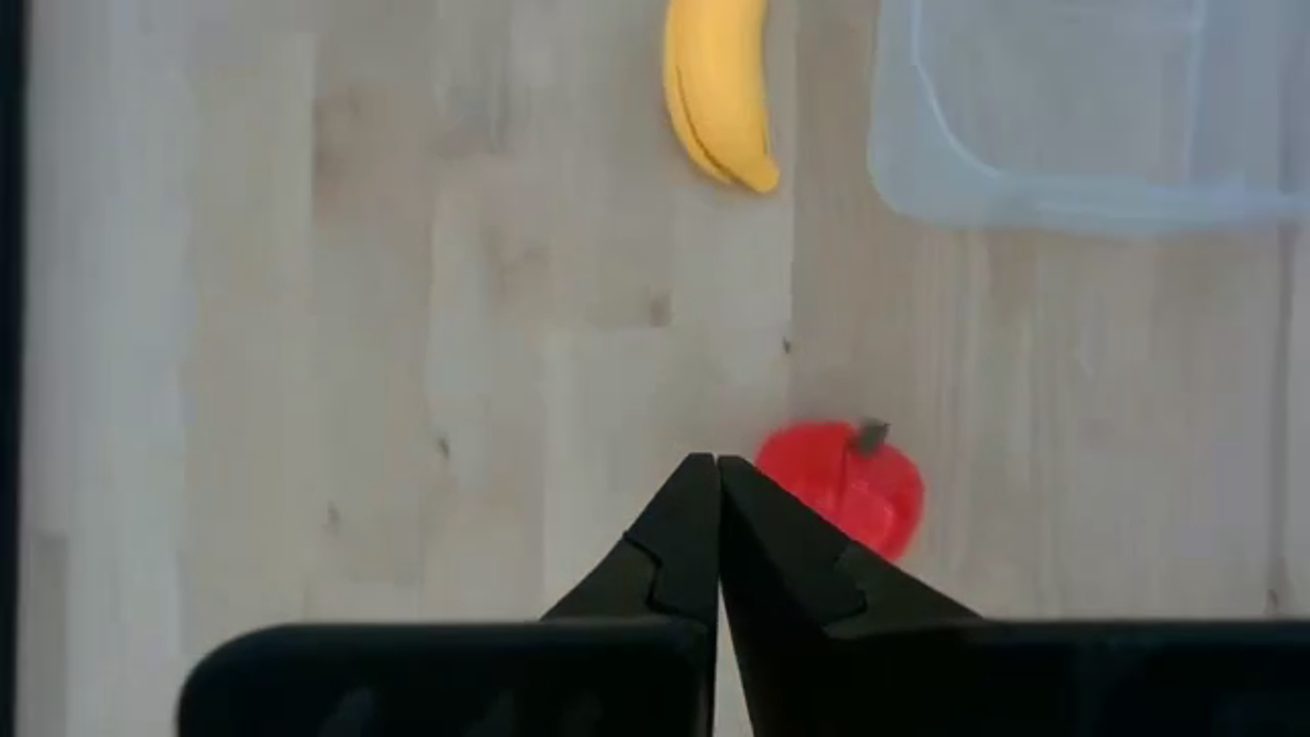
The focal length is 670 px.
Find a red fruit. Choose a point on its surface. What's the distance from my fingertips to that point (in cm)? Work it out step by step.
Where the fingertips would meet: at (722, 490), depth ≈ 11.0 cm
Red fruit: at (844, 486), depth ≈ 21.0 cm
Forward = object depth − fingertip depth = 21.0 − 11.0 = 10.0 cm
Right of the fingertips ≈ 4.8 cm
Down from the fingertips ≈ 1.6 cm
Distance = √(forward² + right² + down²) = √(10.0² + 4.8² + 1.6²) = 11.2 cm
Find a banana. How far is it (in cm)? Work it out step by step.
Location: (721, 93)
Opposite edges: (666, 100), (764, 93)
Span in the image = √((764 − 666)² + (100 − 93)²) = 98 px
Physical span ≈ 3.3 cm
Depth = focal length × physical span ÷ span in the image = 670 × 3.3 ÷ 98 = 22.6 cm
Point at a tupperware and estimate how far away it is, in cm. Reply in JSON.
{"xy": [1085, 103], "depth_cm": 24.8}
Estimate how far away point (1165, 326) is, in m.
0.25
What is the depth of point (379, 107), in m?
0.25
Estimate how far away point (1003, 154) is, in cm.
24.9
